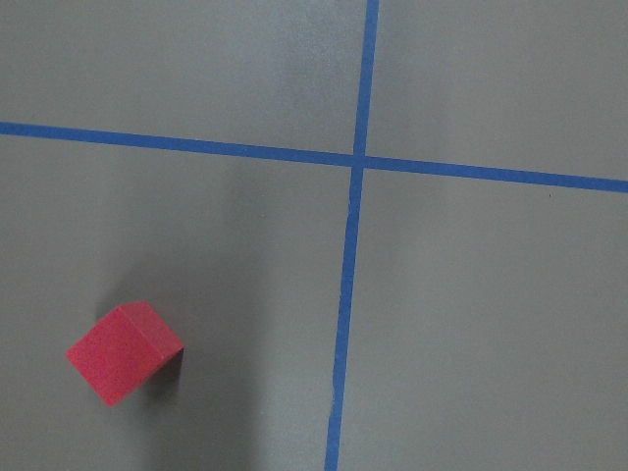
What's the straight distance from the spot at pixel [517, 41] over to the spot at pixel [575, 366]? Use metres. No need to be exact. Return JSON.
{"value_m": 0.28}
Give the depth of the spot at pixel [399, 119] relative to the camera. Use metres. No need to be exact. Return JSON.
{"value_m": 0.38}
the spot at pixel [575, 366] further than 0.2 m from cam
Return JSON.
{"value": true}
